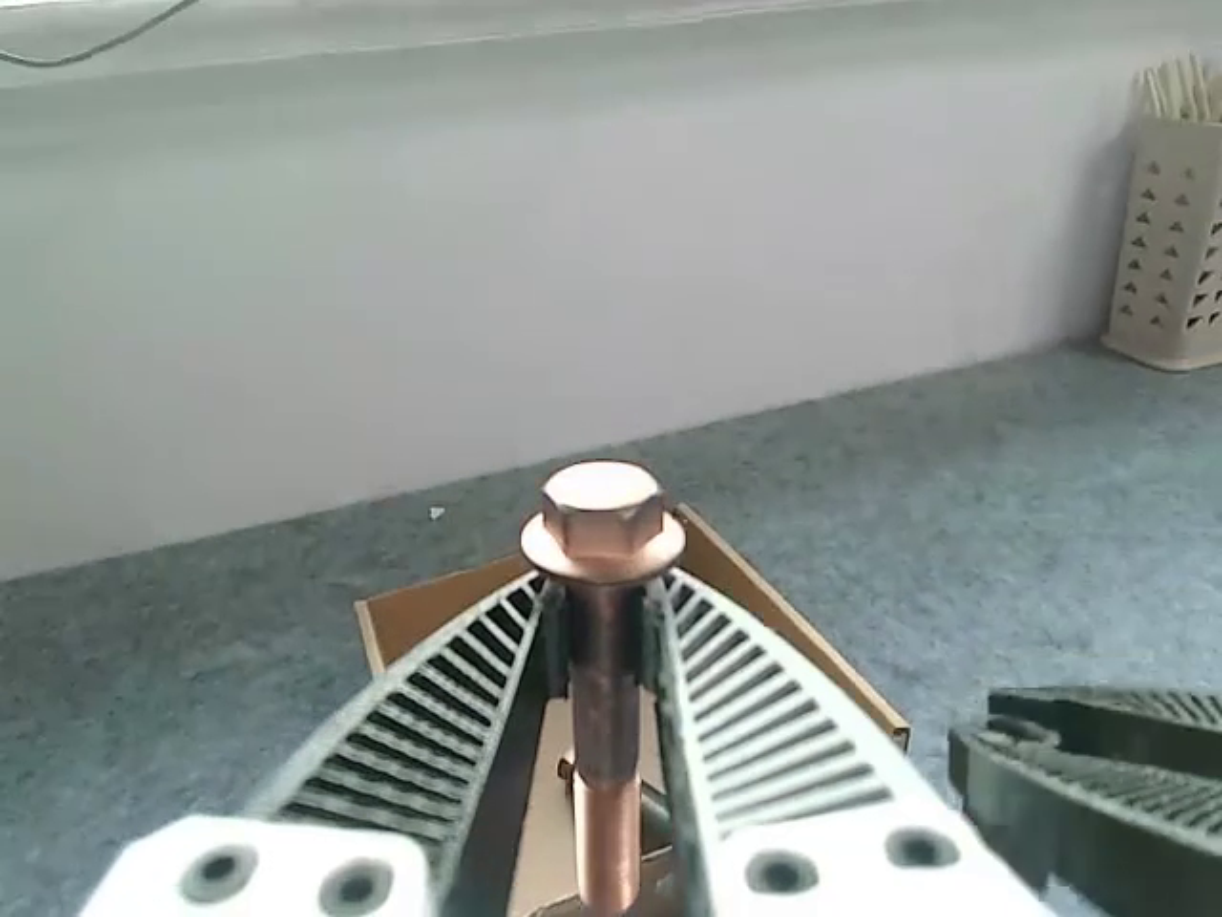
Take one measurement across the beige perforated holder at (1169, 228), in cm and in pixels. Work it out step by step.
Actual size ≈ 16.7 cm
Edges: (1162, 119), (1162, 367)
Size in pixels = 367 - 119 = 248 px
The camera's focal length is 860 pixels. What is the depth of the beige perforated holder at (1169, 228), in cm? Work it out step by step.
Depth = focal length · actual size / size in pixels = 860 · 16.7 / 248 = 57.9 cm
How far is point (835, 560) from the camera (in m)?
0.439
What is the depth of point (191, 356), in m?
0.454
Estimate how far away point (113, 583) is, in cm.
46.6
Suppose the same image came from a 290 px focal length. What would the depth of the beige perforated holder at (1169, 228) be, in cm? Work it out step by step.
Depth = focal length · actual size / size in pixels = 290 · 16.7 / 248 = 19.5 cm
